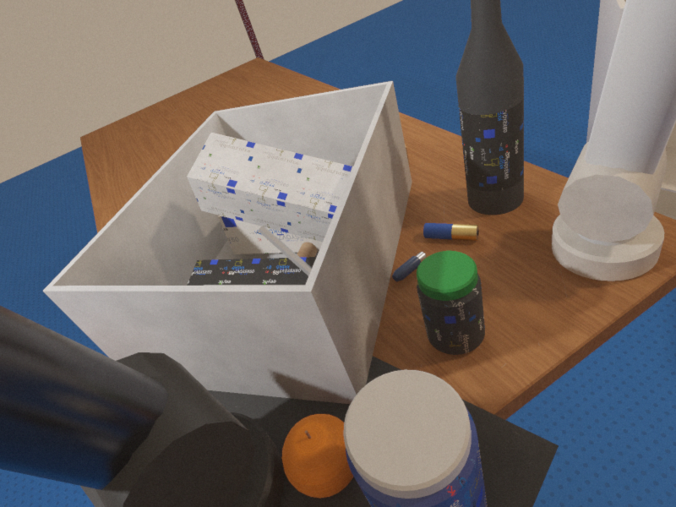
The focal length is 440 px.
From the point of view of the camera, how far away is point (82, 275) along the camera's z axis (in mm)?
488

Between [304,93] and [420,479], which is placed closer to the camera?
[420,479]

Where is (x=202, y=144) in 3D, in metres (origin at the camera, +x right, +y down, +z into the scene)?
(-0.210, -0.168, 0.688)

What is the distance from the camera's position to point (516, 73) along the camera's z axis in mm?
498

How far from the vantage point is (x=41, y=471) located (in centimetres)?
26.3

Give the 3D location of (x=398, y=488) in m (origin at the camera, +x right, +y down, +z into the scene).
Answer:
(0.034, 0.134, 0.253)

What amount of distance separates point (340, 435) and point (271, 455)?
0.241 ft

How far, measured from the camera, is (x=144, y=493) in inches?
11.39

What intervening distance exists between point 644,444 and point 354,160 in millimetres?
1072

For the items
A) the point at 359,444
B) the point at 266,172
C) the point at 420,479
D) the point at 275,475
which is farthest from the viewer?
the point at 266,172

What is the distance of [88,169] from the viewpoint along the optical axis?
46.65 inches

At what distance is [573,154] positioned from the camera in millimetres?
2117

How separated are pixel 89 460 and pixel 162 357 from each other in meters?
0.12

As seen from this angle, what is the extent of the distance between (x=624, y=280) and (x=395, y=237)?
27.0 centimetres

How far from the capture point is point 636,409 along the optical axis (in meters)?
1.20

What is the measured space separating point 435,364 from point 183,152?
18.02 inches

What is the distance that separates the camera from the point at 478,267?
1.807ft

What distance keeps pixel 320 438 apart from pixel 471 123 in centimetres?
39.7

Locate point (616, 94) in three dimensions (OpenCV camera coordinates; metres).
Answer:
(0.239, -0.137, 0.381)

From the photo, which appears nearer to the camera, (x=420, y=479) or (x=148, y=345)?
(x=420, y=479)

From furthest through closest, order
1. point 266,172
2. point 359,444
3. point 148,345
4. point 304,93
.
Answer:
1. point 304,93
2. point 266,172
3. point 148,345
4. point 359,444

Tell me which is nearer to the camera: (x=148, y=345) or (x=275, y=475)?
(x=275, y=475)

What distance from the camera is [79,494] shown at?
1461mm
